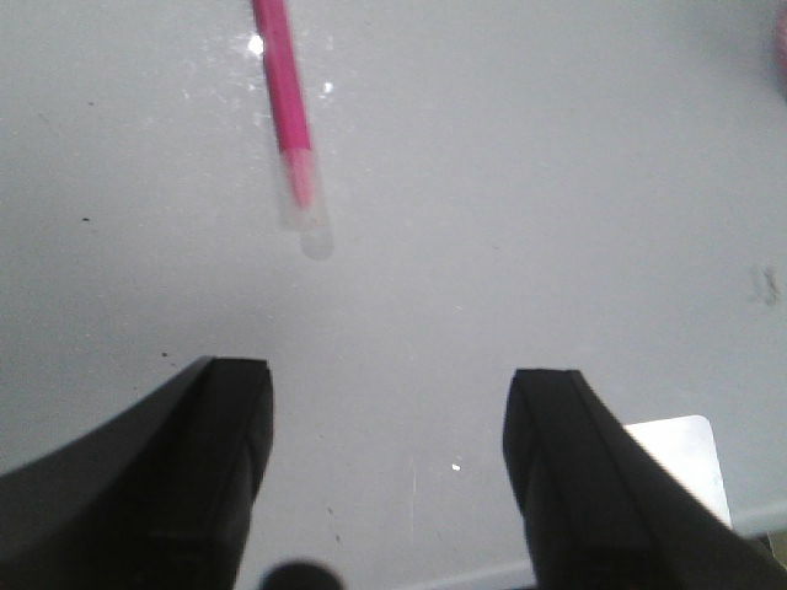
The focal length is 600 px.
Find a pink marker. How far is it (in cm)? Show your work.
Pixel: (308, 209)
Endpoints: (276, 131), (308, 125)
Size in the image = √((308 − 276)² + (131 − 125)²) = 33 px
True size ≈ 1.5 cm
Depth = focal length × true size / size in the image = 600 × 1.5 / 33 = 27.3 cm
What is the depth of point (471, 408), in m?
0.271
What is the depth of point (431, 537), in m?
0.262
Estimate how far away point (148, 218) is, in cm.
28.1
